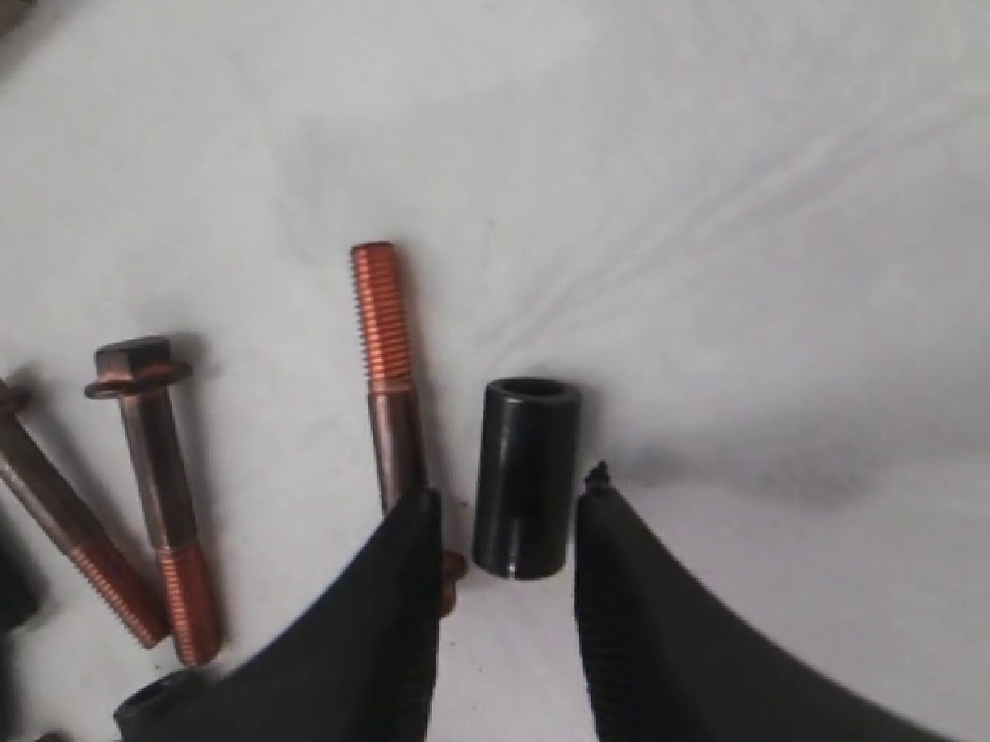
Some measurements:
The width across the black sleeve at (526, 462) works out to 0.7 inches.
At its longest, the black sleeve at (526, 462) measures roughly 1.5 inches.
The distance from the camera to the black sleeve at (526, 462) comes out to 5.4 inches.
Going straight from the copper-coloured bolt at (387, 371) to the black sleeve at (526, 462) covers 1.3 inches.
